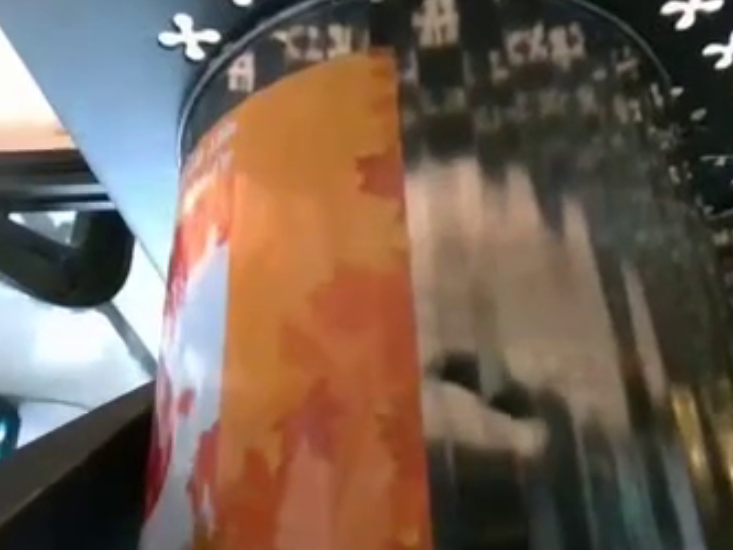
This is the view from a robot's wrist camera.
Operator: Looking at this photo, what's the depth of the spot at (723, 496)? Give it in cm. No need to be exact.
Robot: 6 centimetres
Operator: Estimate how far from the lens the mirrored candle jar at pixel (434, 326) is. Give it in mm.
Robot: 64 millimetres
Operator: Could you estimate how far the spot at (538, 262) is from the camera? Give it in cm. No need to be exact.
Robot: 7 centimetres
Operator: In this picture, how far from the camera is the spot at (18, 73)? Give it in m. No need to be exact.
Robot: 0.28 metres
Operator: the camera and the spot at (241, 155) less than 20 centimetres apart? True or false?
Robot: true
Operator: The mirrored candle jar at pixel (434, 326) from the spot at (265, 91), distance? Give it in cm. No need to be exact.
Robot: 4 centimetres
